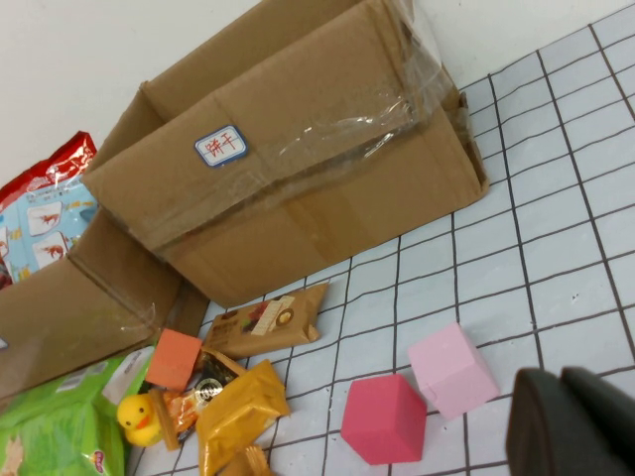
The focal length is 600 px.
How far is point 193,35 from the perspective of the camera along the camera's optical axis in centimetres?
60.0

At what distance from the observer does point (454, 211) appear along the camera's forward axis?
492mm

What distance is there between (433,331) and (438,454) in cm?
9.1

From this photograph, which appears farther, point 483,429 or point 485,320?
point 485,320

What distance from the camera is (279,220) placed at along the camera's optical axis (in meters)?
0.502

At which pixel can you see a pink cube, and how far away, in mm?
(451,370), 342 mm

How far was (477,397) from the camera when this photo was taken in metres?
0.352

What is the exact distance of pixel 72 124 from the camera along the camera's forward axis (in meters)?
0.685

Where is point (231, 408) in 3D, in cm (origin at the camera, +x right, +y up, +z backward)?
(-6.1, -11.3, -43.6)

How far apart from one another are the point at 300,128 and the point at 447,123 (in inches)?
4.23

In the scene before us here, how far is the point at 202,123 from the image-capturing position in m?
0.440

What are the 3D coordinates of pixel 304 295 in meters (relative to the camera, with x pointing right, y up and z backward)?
(-0.010, -0.037, -0.506)

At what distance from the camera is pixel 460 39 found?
1.915 feet

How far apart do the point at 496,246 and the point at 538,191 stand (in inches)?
2.19

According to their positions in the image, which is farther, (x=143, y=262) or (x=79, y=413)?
(x=143, y=262)

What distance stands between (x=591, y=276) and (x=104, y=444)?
382 millimetres

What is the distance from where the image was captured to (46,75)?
64.9cm
